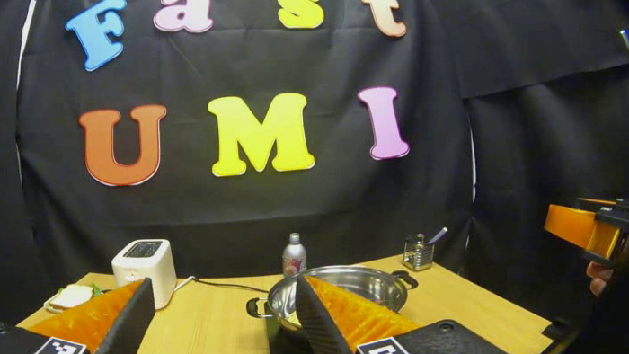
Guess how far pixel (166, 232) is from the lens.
About 82.2 cm.
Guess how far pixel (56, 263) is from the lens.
About 65.8 cm.
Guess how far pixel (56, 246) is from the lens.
About 66.4 cm.
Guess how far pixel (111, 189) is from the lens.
About 75.7 cm.
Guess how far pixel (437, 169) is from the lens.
About 103.1 cm.
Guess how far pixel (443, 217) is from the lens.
About 101.8 cm.
